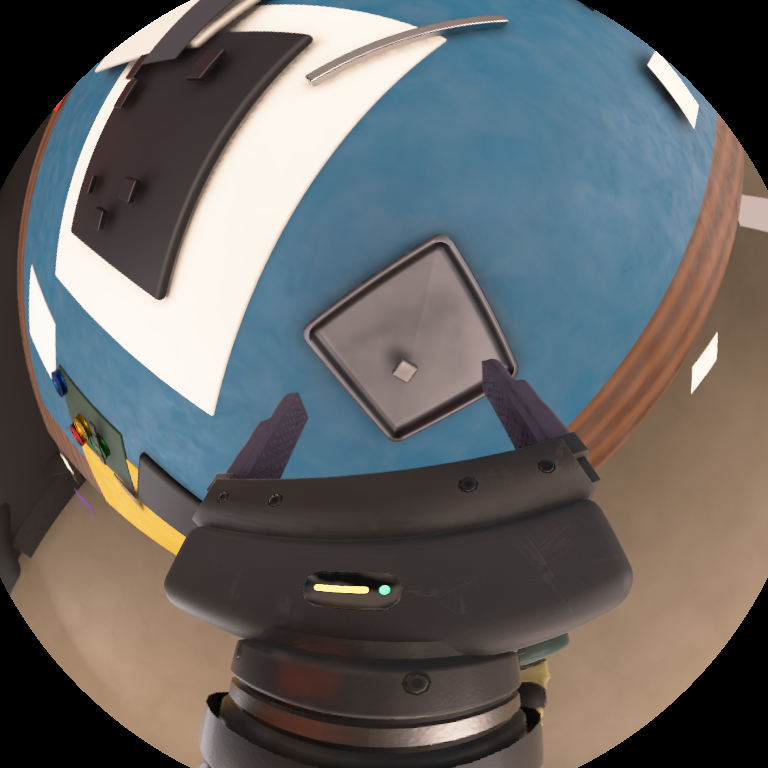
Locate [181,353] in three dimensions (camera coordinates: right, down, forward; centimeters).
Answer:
(-20.5, -3.1, 20.5)

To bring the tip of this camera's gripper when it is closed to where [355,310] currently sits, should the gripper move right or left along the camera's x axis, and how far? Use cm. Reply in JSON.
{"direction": "left", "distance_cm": 2.5}

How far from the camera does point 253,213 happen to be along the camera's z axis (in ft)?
0.491

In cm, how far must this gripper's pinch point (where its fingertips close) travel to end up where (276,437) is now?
6.9

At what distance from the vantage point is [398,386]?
216 mm

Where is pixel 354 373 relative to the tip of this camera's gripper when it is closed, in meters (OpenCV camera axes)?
(-0.028, -0.013, 0.059)

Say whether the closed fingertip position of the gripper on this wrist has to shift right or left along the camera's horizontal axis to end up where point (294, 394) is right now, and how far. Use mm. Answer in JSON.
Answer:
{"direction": "left", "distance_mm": 58}

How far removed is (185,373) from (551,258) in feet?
1.169

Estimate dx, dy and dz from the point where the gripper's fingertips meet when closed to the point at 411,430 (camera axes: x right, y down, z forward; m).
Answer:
(0.021, 0.037, 0.071)

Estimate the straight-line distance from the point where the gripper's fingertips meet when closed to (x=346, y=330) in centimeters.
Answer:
7.0

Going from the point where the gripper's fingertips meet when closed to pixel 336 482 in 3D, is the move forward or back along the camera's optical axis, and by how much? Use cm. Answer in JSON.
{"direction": "back", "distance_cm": 8.8}

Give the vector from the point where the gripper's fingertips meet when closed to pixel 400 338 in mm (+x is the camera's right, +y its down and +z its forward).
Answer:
(9, -39, 44)

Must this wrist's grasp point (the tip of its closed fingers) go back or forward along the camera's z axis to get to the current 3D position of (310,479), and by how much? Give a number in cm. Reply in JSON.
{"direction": "back", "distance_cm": 8.5}

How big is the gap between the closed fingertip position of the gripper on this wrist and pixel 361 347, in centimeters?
6.2

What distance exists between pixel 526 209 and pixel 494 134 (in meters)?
0.066

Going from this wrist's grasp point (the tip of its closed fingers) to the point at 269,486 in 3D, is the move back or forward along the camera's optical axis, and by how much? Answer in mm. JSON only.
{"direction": "back", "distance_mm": 86}

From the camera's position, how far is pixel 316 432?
0.800 ft

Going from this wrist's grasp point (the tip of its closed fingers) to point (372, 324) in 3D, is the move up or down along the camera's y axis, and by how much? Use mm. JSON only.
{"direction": "up", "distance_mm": 49}

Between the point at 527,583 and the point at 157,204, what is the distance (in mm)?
307

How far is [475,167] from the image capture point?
5.21 inches
